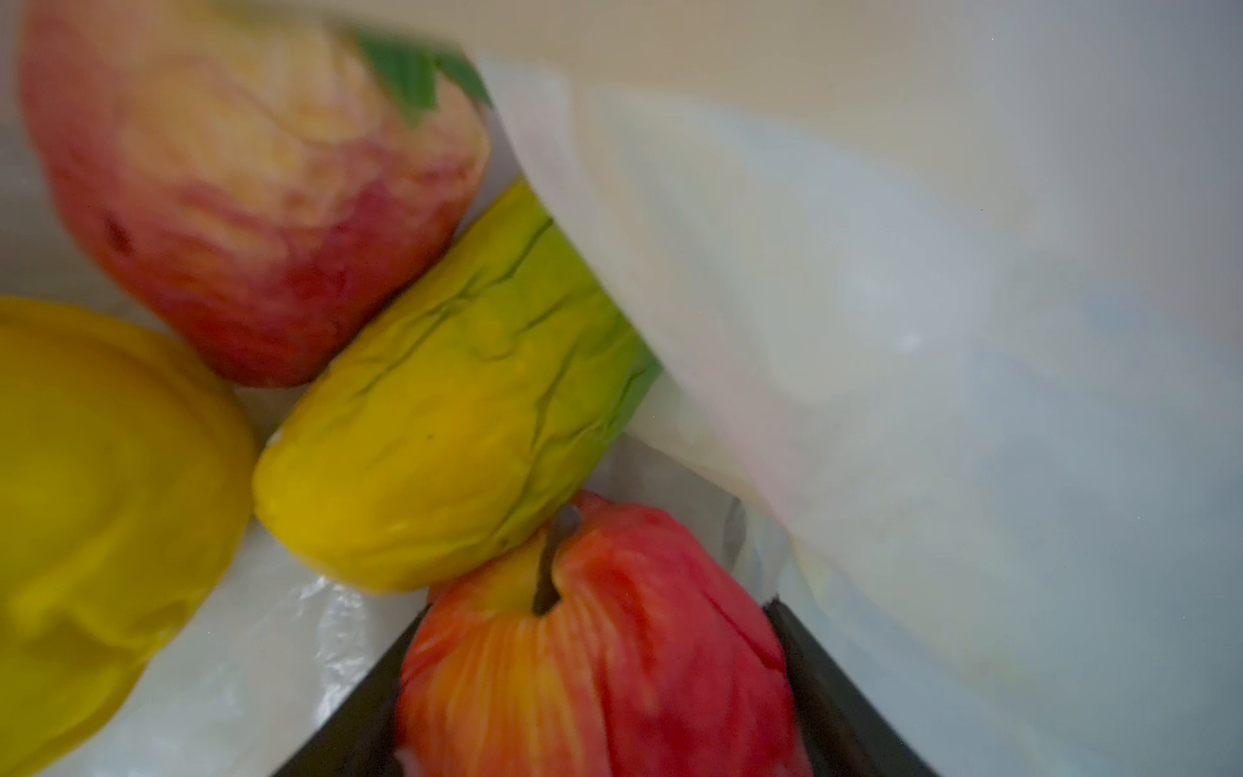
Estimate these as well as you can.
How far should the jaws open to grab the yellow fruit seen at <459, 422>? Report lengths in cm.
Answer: around 4.2 cm
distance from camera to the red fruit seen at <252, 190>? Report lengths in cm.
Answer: around 5.3 cm
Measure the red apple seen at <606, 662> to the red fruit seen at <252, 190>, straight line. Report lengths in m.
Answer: around 0.072 m
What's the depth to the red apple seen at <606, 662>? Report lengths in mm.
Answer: around 60 mm
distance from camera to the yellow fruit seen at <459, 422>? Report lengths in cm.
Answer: around 6.7 cm
